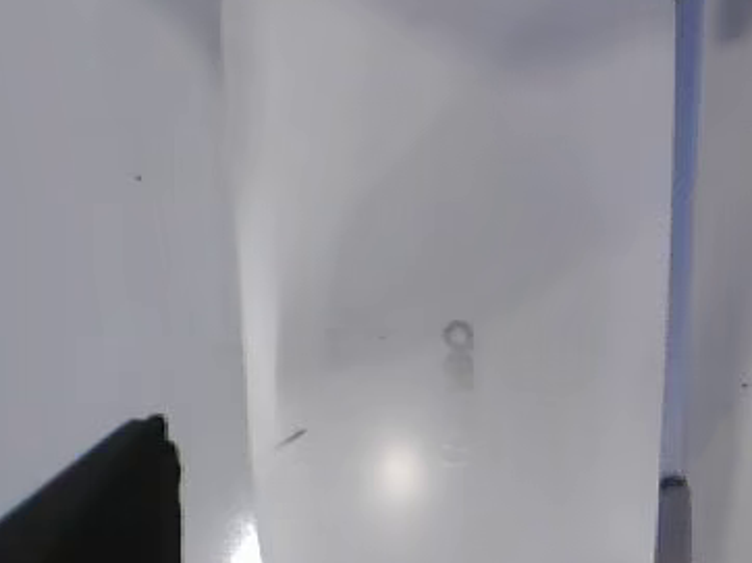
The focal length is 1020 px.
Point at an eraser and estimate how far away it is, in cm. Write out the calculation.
Position in the image: (449, 306)
Opposite edges: (244, 315), (665, 315)
Size in the image = 665 - 244 = 421 px
True size: about 5.9 cm
Depth = focal length * true size / size in the image = 1020 * 5.9 / 421 = 14.3 cm
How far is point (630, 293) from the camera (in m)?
0.144
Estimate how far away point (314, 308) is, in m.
0.142
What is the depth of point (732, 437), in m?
0.202
